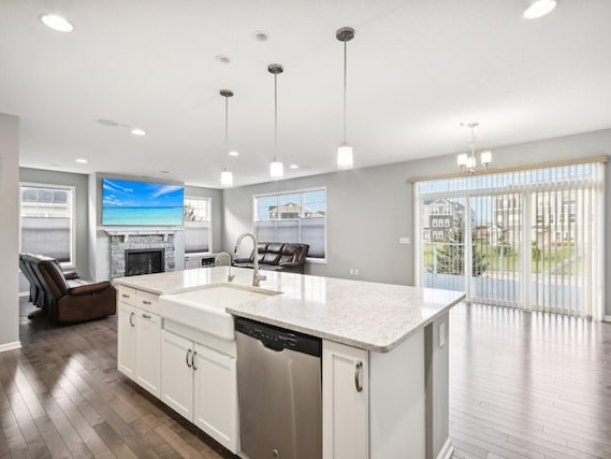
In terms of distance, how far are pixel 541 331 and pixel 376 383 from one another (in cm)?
378

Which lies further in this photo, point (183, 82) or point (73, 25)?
point (183, 82)

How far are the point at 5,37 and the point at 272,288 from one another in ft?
8.25

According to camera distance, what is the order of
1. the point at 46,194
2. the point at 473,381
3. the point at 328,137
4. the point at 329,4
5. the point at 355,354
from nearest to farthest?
the point at 355,354, the point at 329,4, the point at 473,381, the point at 328,137, the point at 46,194

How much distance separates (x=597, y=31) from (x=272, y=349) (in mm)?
2980

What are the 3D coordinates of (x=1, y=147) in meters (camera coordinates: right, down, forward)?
(-3.41, -0.92, 3.64)

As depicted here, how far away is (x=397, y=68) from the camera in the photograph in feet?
8.50

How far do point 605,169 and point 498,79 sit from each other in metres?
2.87

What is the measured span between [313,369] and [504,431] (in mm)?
1603

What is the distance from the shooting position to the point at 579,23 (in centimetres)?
200

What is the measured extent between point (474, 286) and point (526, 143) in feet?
8.12

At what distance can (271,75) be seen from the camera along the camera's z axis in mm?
2768

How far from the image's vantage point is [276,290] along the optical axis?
7.41ft

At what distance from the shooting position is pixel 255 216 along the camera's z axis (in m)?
9.32

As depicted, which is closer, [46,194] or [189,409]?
[189,409]

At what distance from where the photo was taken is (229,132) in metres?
4.42

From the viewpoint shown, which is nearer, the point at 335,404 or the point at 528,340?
the point at 335,404

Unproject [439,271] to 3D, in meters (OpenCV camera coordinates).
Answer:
(2.53, 0.79, 5.78)

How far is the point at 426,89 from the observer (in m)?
2.98

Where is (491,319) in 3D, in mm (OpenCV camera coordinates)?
(2653, 1286, 4361)

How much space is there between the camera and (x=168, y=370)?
89.0 inches

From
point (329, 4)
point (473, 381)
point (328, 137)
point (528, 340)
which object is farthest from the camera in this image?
point (328, 137)

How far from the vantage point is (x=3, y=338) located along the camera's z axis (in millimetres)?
3624
